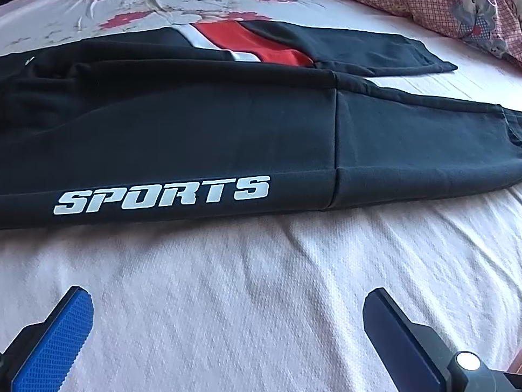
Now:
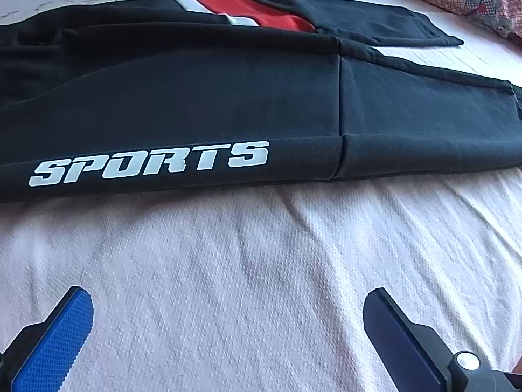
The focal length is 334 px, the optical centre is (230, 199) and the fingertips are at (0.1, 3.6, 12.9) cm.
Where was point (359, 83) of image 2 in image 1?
[353, 116]
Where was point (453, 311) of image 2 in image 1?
[438, 325]
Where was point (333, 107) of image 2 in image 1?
[329, 141]
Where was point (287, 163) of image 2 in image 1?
[286, 196]
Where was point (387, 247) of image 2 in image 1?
[376, 269]
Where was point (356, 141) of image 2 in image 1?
[348, 173]
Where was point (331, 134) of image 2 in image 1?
[326, 167]
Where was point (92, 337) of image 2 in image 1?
[112, 348]
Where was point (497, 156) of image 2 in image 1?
[484, 180]
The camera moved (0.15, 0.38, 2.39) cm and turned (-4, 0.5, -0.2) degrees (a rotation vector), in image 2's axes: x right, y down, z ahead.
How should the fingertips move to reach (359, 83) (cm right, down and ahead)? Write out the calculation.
In image 1: (353, 116)
Lens distortion: too large to triangulate
Estimated depth ~ 27.1 cm
Right of the camera ~ 11.5 cm
Down from the camera ~ -10.4 cm
Offset = (right, down, depth) - fingertips = (11.5, -10.4, 27.1) - (0.1, 3.6, 12.9) = (11.4, -14.0, 14.2) cm
Would closing now pinch that exact spot? no
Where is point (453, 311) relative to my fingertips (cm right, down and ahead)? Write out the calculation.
In image 1: (438, 325)
Lens distortion: too large to triangulate
Estimated depth ~ 15.5 cm
Right of the camera ~ 13.0 cm
Down from the camera ~ 6.5 cm
Offset = (right, down, depth) - fingertips = (13.0, 6.5, 15.5) - (0.1, 3.6, 12.9) = (12.9, 2.9, 2.6) cm
Would closing now pinch that exact spot? no
